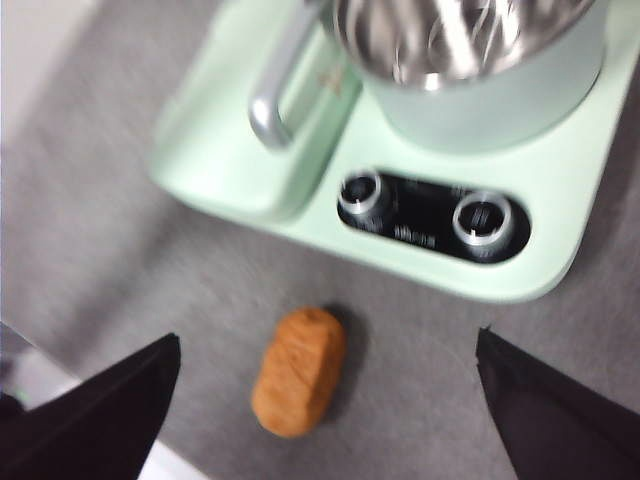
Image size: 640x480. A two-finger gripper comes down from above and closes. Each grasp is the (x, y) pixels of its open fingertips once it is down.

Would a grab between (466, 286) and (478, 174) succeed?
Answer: No

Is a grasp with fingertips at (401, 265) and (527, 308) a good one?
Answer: No

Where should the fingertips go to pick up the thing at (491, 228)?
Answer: [[442, 241], [531, 210]]

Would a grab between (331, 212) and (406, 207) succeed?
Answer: Yes

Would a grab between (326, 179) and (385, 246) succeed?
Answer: No

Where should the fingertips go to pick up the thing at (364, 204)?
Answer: [[325, 183], [415, 213]]

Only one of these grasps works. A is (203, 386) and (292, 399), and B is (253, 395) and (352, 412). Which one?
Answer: B

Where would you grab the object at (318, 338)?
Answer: [[260, 359], [361, 387]]

